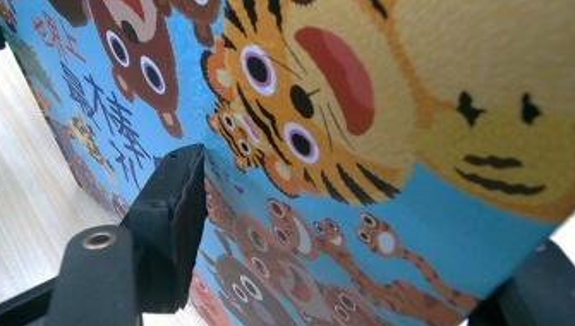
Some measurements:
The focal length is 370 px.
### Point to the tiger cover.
(x=340, y=98)

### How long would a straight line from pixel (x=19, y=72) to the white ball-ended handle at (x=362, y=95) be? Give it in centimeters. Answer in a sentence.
This photo doesn't show any white ball-ended handle.

